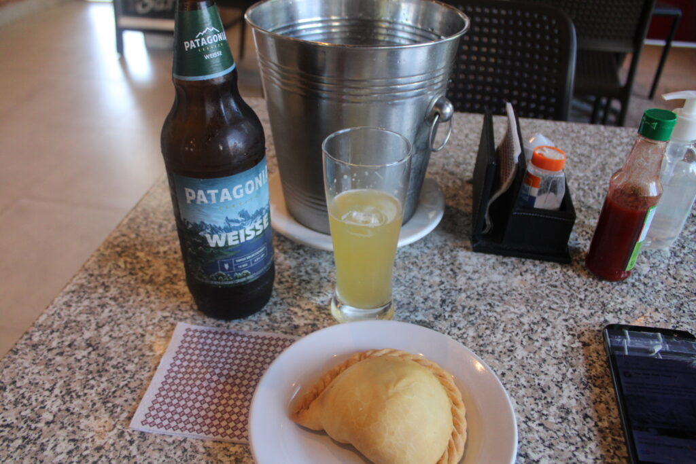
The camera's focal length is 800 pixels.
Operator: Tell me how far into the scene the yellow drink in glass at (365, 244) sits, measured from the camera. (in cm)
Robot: About 62.4 cm from the camera.
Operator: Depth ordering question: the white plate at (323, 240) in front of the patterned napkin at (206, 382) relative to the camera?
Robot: no
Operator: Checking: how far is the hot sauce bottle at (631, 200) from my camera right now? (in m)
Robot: It's about 0.664 m away.
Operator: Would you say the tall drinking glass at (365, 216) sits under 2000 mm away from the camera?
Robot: yes
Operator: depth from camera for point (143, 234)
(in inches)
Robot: About 30.0 in from the camera.
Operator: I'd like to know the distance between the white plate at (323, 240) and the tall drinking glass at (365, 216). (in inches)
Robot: I'd say 4.5 in.
